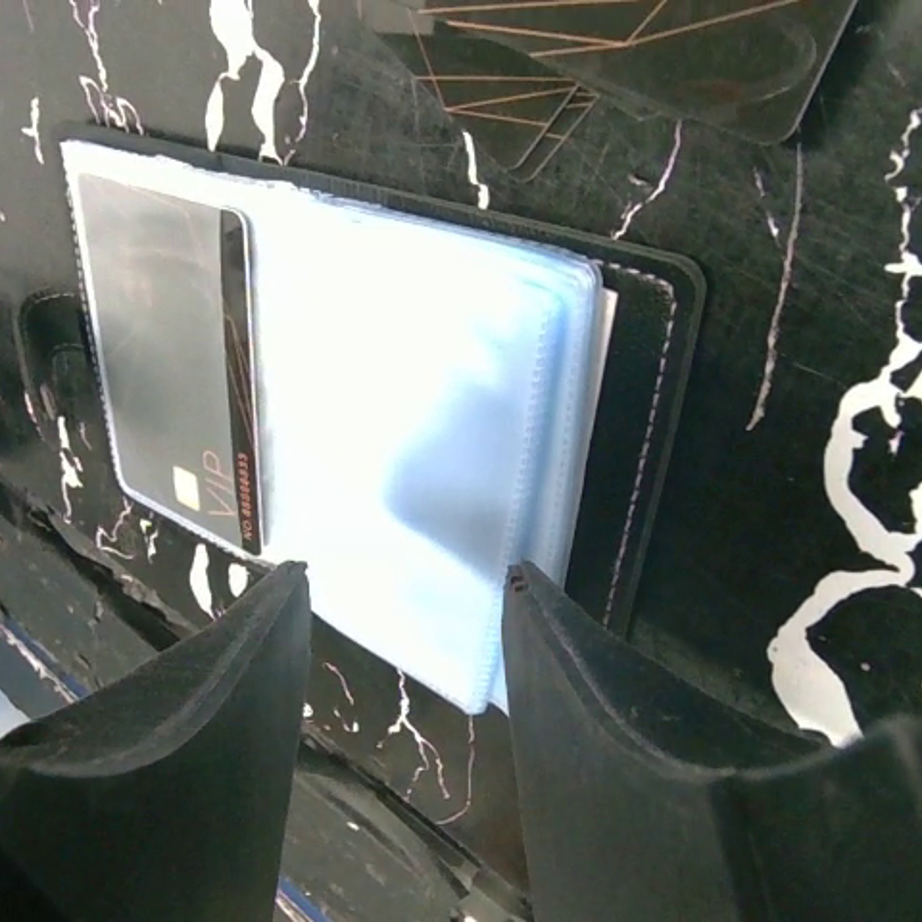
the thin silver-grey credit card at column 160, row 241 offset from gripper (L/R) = left: 5 cm
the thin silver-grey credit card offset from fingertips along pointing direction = 7 cm
